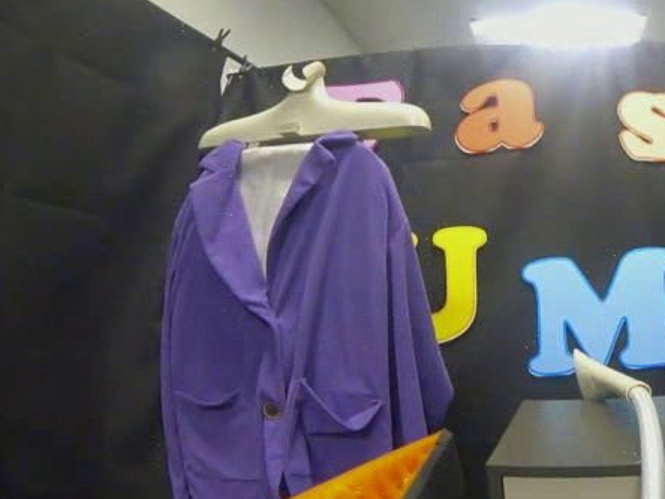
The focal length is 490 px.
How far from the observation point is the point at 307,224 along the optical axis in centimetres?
61.3

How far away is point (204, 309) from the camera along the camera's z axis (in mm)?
643

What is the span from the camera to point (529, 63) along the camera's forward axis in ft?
3.878

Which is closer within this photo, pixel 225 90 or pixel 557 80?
pixel 557 80

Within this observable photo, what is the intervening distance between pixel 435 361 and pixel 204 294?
1.035 feet

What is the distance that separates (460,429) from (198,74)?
54.18 inches

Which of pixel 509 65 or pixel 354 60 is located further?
pixel 354 60

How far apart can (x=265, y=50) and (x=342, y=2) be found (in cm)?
100.8

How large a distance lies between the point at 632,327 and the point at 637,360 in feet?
0.273

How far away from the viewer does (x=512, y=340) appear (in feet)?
3.303

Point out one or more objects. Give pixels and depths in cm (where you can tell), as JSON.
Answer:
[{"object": "purple jacket", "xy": [294, 328], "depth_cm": 57.0}, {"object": "cream hanger", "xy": [318, 113]}]

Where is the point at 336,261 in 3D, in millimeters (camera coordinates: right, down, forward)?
(4, 16, 589)

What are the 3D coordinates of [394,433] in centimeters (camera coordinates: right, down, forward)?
(5.3, 24.0, 53.4)

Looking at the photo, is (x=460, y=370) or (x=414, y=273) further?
(x=460, y=370)

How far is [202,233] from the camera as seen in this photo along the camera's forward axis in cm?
63.1

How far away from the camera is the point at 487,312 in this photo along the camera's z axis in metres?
1.054

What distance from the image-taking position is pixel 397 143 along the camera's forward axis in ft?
4.217

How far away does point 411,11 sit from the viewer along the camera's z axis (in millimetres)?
3182
